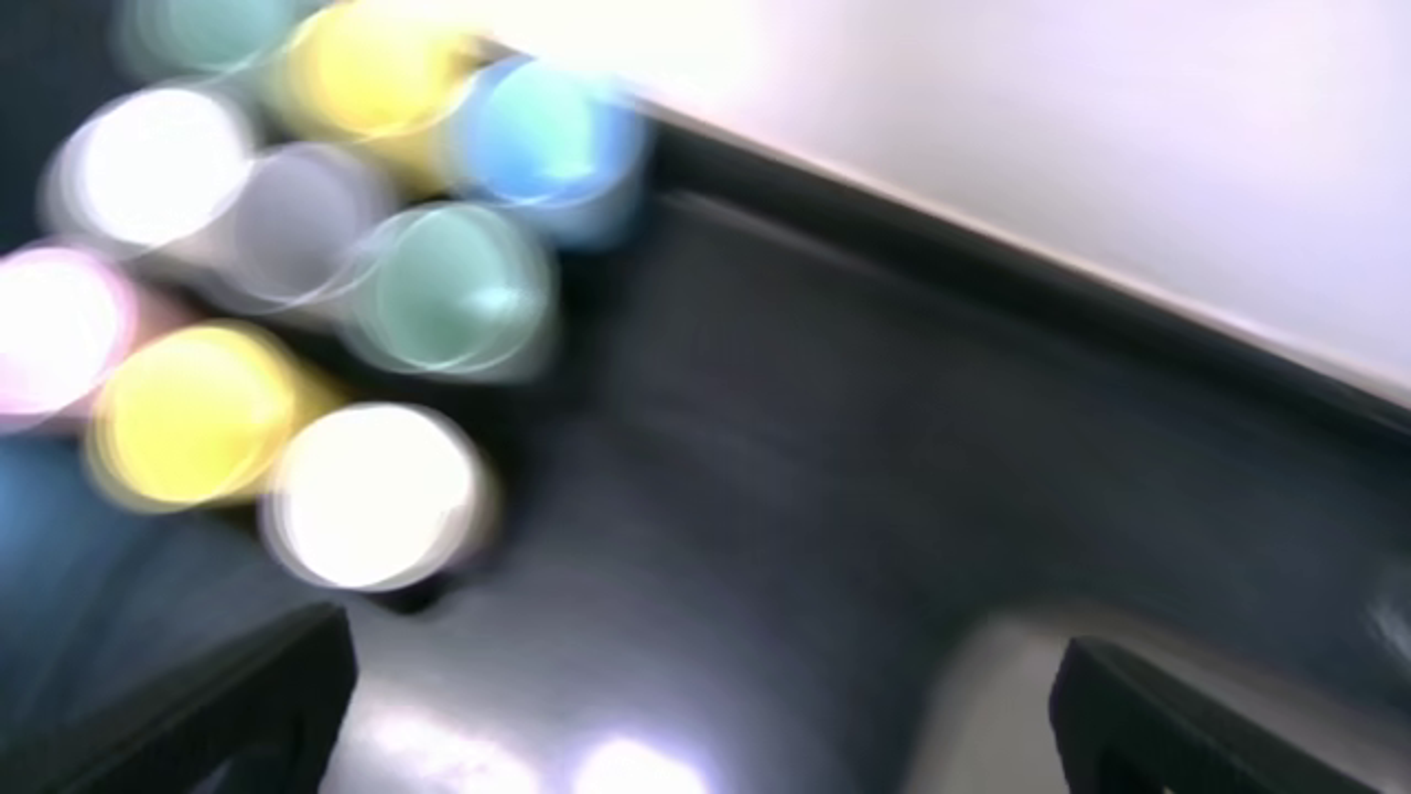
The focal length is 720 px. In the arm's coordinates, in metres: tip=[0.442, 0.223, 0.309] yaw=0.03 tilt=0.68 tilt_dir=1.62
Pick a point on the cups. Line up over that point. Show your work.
Cups: pixel (378, 490)
Spot straight below the gripper: (711, 561)
Error right in the picture ~ -0.147 m
Error up in the picture ~ 0.028 m
Picture right, in the arm's axes = (cos(yaw), sin(yaw)) = (cos(0.03), sin(0.03)) = (1.000, 0.030)
Picture up, in the arm's axes = (-sin(yaw), cos(yaw)) = (-0.030, 1.000)
Move = error right * picture right + error up * picture up = -0.147 * (1.000, 0.030) + 0.028 * (-0.030, 1.000) = (-0.148, 0.024) m
New position = tip + move = (0.442, 0.223) + (-0.148, 0.024) = (0.294, 0.247) m
Length of the move = sqrt((-0.148)**2 + 0.024**2) = 0.150 m
Lined up already (within 0.02 m)? 0.150 >= 0.02, so no
